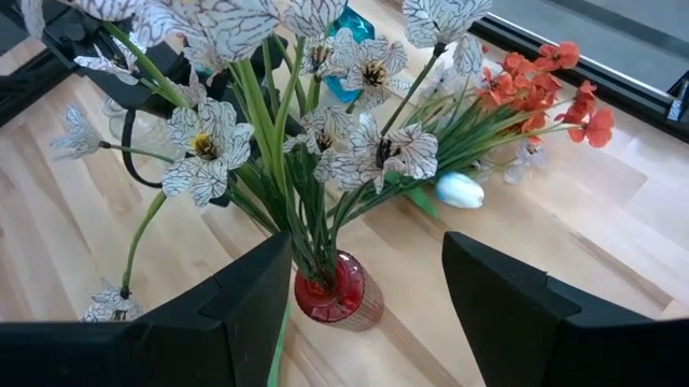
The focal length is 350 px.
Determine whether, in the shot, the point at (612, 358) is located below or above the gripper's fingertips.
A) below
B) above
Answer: A
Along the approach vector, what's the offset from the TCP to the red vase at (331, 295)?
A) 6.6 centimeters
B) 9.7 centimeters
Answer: B
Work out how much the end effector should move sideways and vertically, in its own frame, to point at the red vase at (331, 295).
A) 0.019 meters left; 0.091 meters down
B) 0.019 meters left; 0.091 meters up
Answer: A
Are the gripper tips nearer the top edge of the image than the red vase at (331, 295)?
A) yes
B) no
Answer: A
